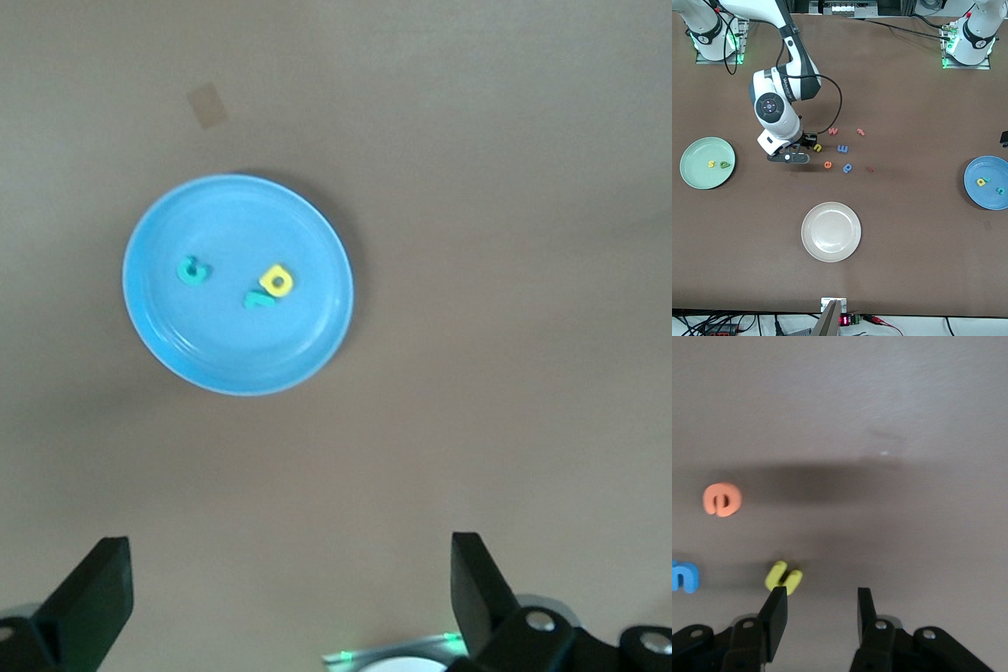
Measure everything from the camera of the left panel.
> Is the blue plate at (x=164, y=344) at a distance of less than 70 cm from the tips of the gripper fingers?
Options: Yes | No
Yes
